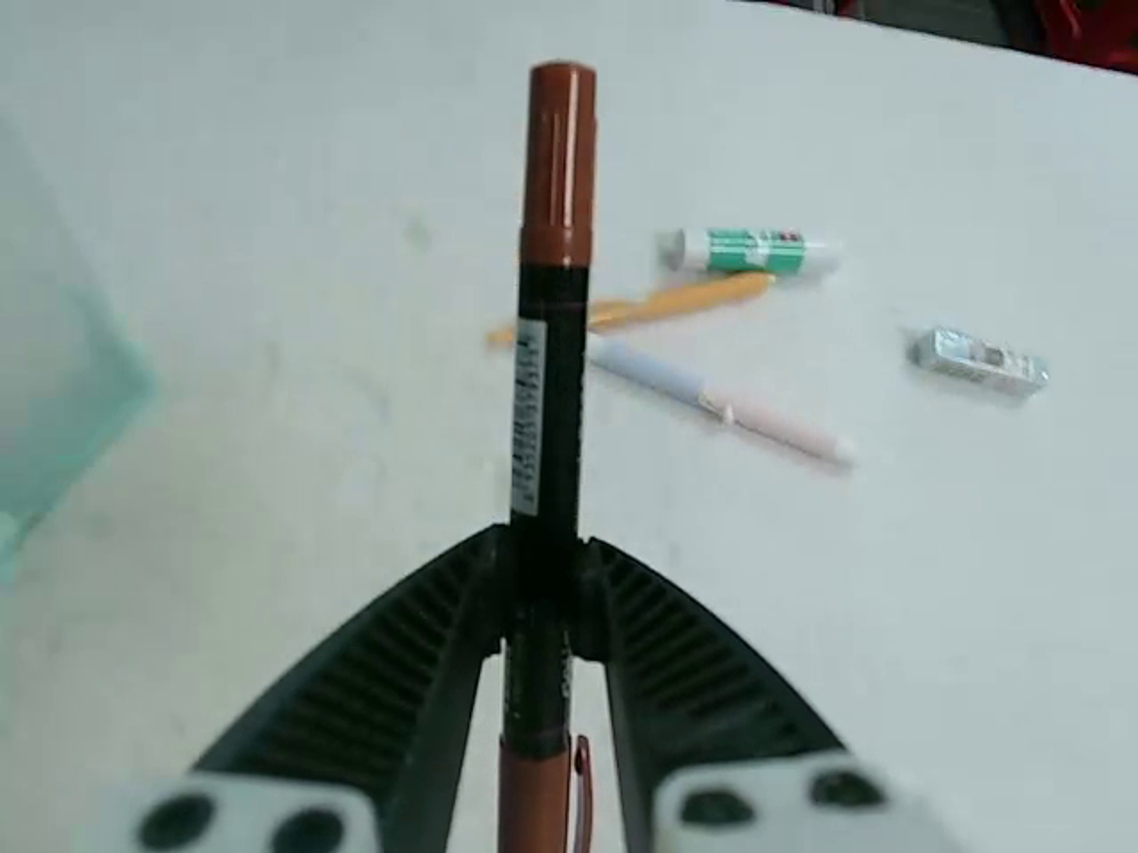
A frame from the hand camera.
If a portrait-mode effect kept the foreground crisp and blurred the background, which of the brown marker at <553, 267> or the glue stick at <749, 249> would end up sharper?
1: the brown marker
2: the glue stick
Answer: 1: the brown marker
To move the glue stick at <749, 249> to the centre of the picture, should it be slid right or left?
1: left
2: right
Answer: 1: left
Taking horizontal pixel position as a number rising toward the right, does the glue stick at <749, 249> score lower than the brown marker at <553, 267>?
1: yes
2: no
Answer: 2: no
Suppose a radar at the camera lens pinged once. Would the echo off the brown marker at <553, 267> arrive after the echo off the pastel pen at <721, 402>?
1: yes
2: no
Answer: 2: no
